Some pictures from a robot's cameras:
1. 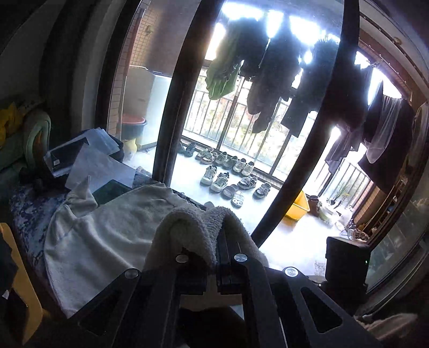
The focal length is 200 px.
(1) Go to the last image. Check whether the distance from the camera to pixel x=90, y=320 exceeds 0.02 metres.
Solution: Yes.
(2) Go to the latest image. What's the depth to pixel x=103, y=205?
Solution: 0.605 metres.
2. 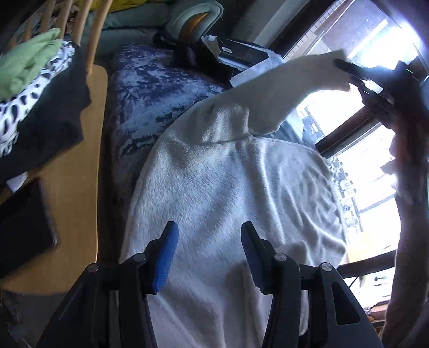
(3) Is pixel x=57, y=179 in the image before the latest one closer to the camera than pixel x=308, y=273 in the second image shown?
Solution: No.
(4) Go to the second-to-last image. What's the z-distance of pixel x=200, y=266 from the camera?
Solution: 0.075 metres.
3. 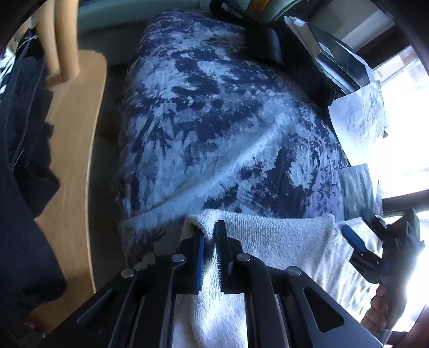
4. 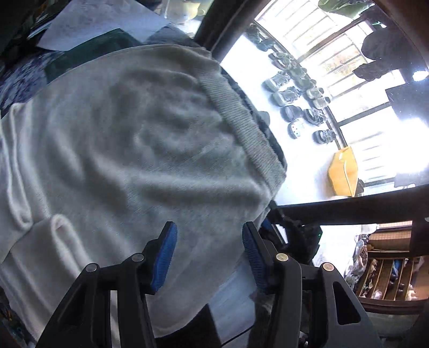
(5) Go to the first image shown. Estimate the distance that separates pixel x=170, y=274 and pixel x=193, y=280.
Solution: 0.010 metres.
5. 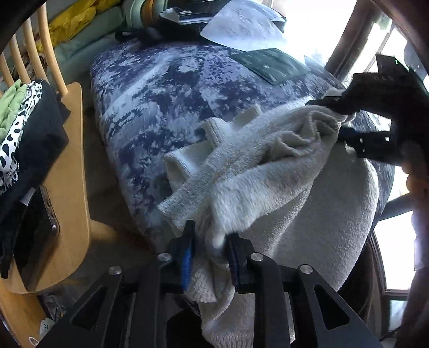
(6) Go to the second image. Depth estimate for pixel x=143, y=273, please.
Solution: 0.068 metres.
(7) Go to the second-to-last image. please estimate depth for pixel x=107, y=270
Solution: 0.063 metres.
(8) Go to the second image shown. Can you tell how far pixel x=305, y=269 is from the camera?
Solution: 0.070 metres.
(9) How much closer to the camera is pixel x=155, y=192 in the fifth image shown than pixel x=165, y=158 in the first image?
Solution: 0.582 metres.
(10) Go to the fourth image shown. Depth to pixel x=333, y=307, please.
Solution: 0.046 metres.
